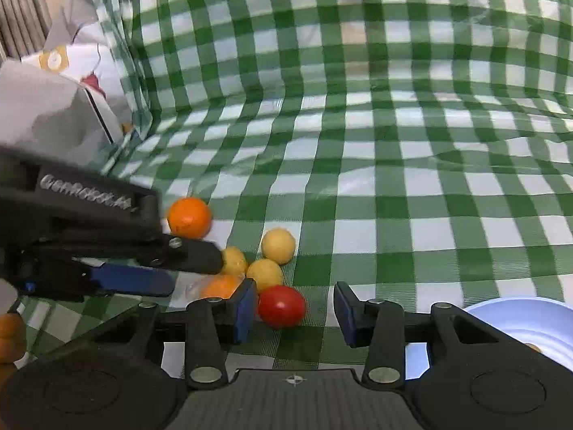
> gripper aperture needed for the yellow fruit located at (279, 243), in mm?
26 millimeters
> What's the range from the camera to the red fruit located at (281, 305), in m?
0.187 meters
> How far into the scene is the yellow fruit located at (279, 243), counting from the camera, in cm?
22.5 centimeters
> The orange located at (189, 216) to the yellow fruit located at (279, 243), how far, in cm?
8.4 centimeters
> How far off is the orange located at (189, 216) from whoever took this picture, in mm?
248 millimeters
